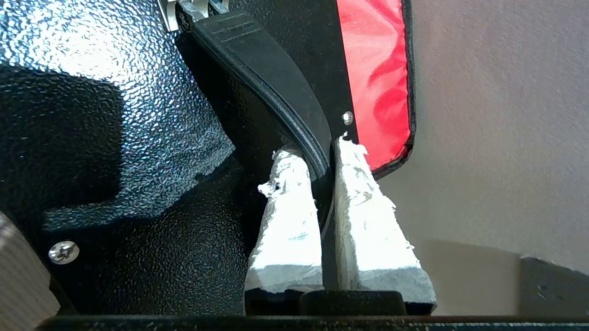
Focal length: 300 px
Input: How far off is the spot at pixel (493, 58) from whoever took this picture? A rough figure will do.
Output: 28 cm.
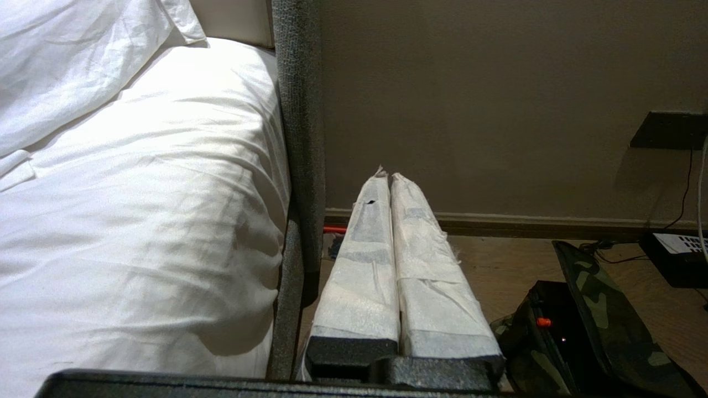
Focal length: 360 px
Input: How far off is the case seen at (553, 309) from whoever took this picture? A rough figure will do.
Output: 70 cm.
